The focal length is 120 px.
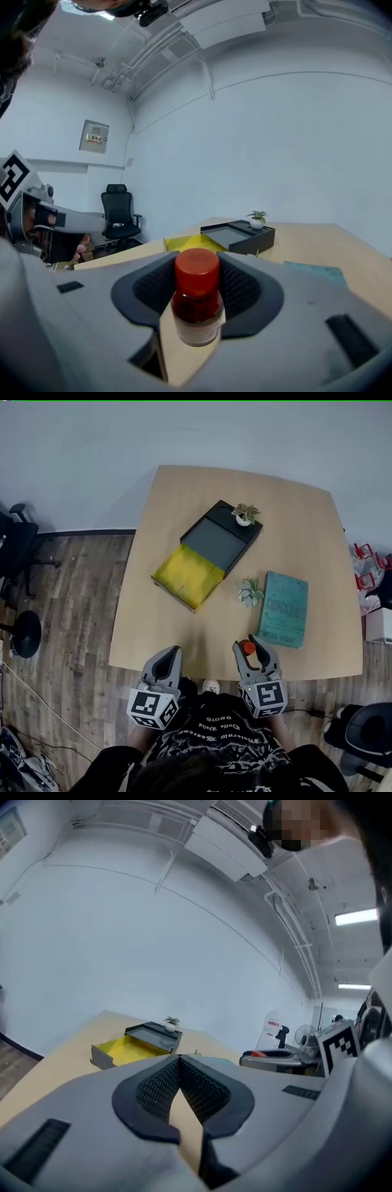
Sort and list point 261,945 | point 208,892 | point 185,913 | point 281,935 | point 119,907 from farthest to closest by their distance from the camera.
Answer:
point 281,935, point 261,945, point 208,892, point 185,913, point 119,907

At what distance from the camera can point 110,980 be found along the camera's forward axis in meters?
0.808

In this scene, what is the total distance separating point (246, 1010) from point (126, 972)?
1.627 meters

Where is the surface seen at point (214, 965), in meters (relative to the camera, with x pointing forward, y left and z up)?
(1.324, -0.221, 0.350)

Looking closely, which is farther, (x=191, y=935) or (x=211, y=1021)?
(x=211, y=1021)

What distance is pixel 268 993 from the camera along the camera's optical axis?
198.1cm

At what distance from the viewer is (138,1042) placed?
0.449 m

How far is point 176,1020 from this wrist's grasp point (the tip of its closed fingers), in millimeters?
527

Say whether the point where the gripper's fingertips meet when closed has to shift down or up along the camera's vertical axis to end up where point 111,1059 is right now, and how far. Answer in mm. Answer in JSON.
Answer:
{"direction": "down", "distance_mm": 114}

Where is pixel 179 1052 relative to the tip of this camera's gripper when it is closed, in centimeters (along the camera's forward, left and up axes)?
(44.1, 7.1, -23.5)

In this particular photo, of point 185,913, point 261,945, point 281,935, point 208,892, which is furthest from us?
point 281,935

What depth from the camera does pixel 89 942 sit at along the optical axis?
0.686m

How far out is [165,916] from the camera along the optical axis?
1004 mm

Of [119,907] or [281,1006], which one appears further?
[281,1006]

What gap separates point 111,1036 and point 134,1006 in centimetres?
53.0

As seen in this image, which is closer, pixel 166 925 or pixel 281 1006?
pixel 166 925

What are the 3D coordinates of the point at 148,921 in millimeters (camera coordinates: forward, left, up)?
(926, 437, 719)

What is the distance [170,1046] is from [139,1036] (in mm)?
128

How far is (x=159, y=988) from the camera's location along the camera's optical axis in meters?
1.027

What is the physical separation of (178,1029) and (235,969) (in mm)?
1066

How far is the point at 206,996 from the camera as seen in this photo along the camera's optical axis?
128.8cm

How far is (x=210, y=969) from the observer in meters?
1.295

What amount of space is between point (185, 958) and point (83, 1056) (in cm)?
109.5

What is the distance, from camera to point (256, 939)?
1758mm

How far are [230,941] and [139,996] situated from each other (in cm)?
131.9

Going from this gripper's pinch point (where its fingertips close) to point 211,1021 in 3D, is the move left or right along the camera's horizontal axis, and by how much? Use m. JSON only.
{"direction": "right", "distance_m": 0.195}

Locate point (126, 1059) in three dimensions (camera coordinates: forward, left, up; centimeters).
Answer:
(31.5, 23.0, -21.8)
